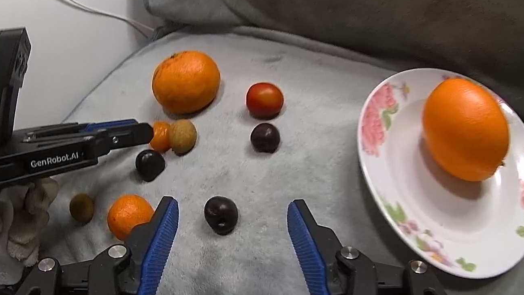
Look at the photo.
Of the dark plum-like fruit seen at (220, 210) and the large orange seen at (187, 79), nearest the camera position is the dark plum-like fruit.
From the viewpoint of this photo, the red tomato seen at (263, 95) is 21 centimeters away.
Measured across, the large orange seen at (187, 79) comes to 7 centimeters.
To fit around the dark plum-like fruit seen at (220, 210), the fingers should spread 2 centimeters.
